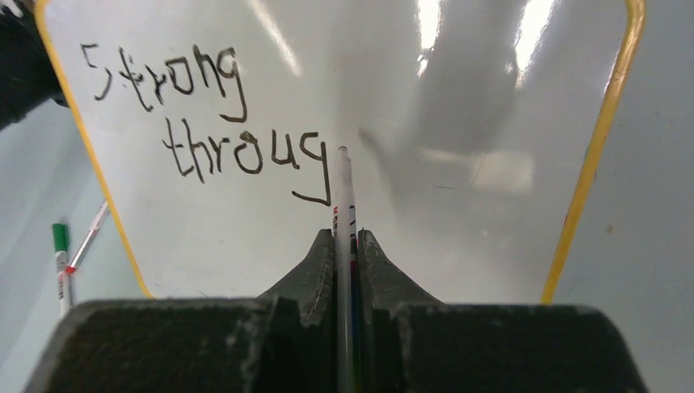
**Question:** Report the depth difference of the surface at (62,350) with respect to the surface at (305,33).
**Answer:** -151 millimetres.

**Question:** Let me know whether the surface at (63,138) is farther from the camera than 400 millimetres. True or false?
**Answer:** True.

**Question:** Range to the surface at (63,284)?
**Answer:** 406 millimetres.

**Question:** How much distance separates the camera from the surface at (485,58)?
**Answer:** 164 millimetres.

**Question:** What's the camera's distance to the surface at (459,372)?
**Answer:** 31 millimetres.

